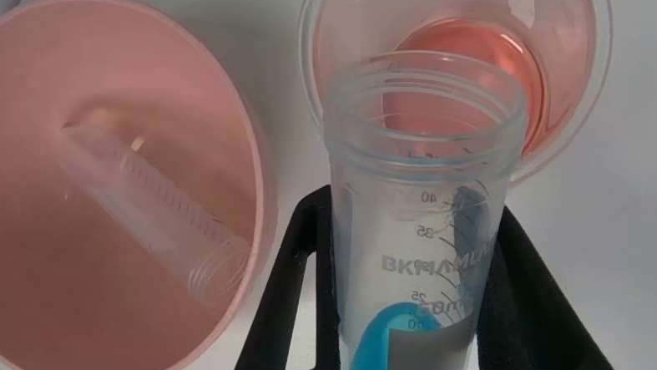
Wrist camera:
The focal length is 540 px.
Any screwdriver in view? nope
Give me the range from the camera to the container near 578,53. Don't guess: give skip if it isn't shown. Maybe 0.232 meters.
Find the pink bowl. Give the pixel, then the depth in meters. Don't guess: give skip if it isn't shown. 10,279, 0.239 meters
